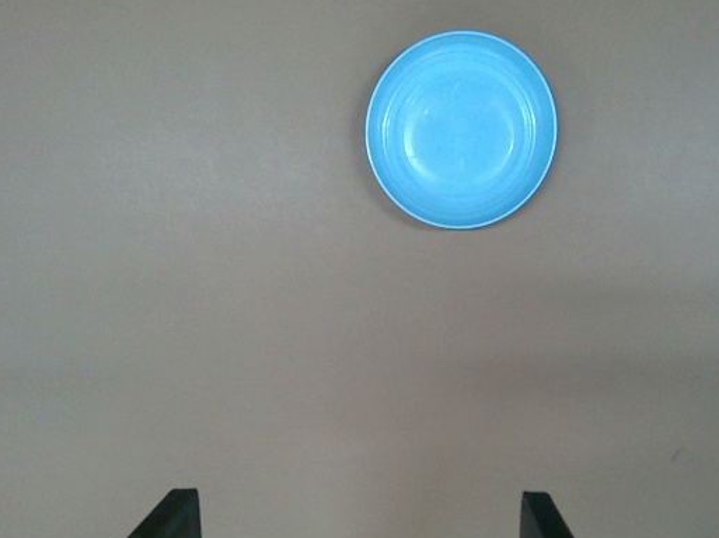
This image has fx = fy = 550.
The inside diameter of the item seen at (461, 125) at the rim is 19 centimeters.
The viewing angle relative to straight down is 7°.
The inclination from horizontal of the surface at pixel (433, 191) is 12°.
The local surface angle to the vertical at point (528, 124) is 71°.
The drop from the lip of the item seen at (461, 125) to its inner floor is 2 centimeters.
